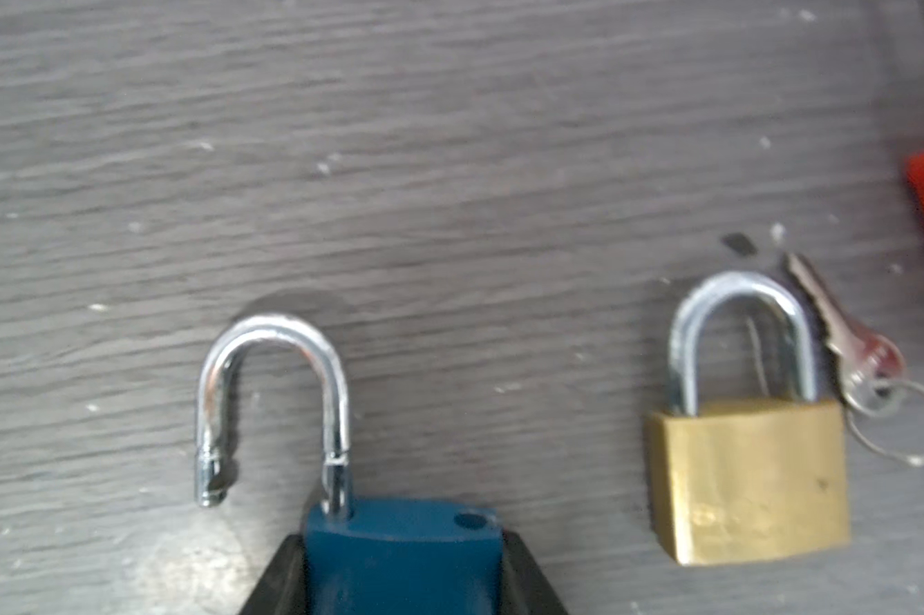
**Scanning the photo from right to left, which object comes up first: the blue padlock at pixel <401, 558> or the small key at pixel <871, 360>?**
The small key.

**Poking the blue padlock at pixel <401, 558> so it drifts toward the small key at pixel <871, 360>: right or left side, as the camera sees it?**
Left.

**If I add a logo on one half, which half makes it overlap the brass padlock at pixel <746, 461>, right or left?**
Right.

